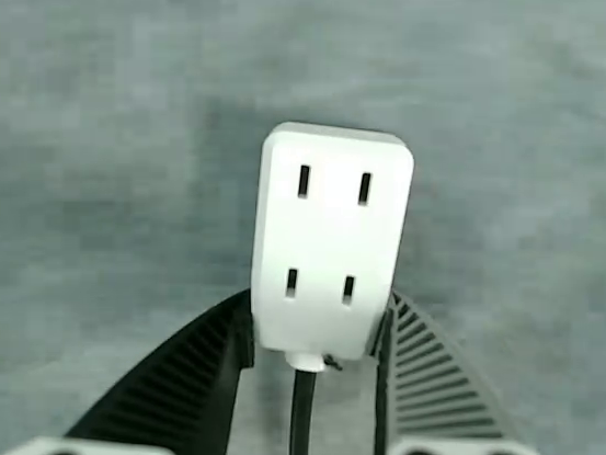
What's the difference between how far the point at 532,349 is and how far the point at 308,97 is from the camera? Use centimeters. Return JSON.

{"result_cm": 4.1}

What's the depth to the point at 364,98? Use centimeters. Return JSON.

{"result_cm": 10.7}

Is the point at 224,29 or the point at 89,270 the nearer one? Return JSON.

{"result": "point at 224,29"}

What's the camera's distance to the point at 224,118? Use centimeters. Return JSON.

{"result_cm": 10.7}

